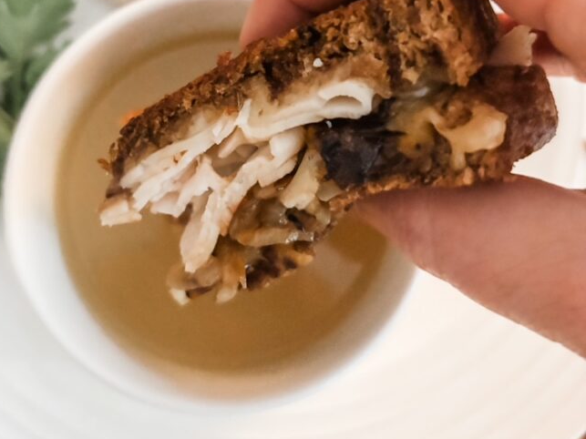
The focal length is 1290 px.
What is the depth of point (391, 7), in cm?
27.2
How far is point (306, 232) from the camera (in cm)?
30.3
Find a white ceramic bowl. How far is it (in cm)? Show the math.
Pixel: (41, 220)
Edge pixels: (71, 49), (235, 396)
Apparent size = √((235 − 71)² + (396 − 49)²) = 384 px
Physical size ≈ 10.3 cm
Depth = focal length × physical size ÷ apparent size = 1290 × 10.3 ÷ 384 = 34.6 cm
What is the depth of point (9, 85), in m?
0.380
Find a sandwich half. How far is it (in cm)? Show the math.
Pixel: (328, 130)
Edge pixels: (105, 223), (530, 44)
Apparent size = √((530 − 105)² + (223 − 44)²) = 461 px
Physical size ≈ 10.3 cm
Depth = focal length × physical size ÷ apparent size = 1290 × 10.3 ÷ 461 = 28.8 cm
